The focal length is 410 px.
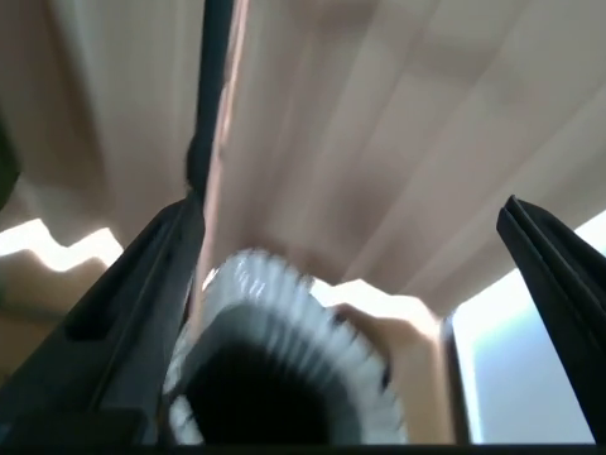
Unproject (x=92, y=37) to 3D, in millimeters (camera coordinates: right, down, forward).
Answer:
(-292, -265, 578)

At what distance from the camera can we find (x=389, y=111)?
26.68 inches

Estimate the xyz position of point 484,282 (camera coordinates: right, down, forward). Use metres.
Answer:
(0.501, 0.152, 1.093)

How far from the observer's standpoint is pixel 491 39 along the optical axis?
56.0 cm

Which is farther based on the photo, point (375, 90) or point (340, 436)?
point (340, 436)

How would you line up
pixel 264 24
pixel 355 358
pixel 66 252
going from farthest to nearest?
1. pixel 66 252
2. pixel 355 358
3. pixel 264 24

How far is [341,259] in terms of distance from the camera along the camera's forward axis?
108.9cm

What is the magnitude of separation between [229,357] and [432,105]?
0.709 metres

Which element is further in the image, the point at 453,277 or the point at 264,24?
the point at 453,277

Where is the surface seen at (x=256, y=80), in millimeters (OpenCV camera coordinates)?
(-70, -227, 635)

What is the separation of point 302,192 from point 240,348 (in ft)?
1.292

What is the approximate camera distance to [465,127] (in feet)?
2.278

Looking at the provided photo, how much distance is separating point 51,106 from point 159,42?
269 millimetres

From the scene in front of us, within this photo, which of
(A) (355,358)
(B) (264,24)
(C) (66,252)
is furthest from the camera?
(C) (66,252)

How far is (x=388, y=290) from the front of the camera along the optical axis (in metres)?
1.207

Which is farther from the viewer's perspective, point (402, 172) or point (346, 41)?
point (402, 172)

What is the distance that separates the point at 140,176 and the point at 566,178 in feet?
2.741

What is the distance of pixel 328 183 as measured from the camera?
0.840 m

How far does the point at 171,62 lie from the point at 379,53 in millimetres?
308

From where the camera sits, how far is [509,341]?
0.974m

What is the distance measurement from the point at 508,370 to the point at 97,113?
1.038 meters

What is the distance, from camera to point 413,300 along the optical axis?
1.249m

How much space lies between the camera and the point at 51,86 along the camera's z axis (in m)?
0.680
